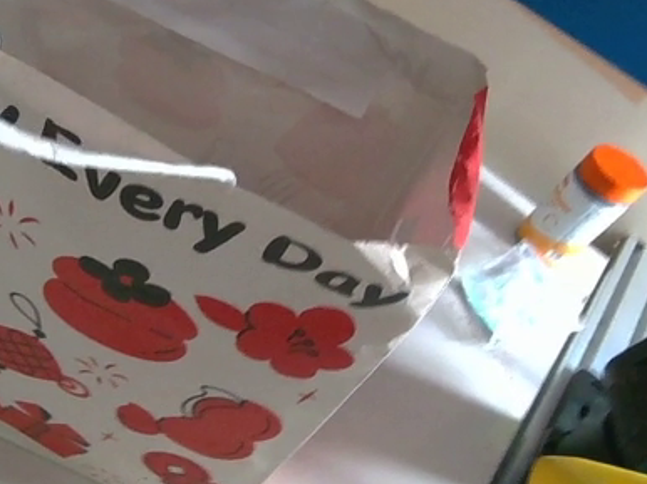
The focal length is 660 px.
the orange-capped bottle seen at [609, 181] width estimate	5.3 cm
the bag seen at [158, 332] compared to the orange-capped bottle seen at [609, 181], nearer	the bag
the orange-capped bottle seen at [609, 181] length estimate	10.8 cm
